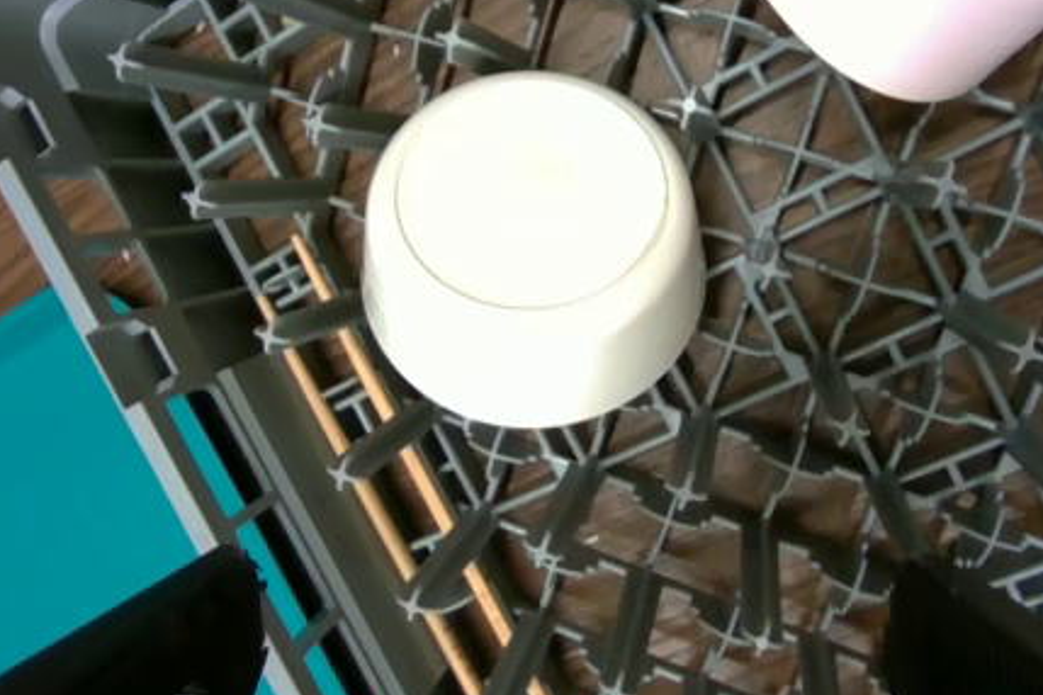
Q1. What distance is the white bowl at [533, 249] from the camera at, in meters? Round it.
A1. 0.23 meters.

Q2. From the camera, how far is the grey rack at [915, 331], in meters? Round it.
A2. About 0.30 meters.

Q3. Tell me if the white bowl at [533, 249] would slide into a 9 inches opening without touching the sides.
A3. Yep.

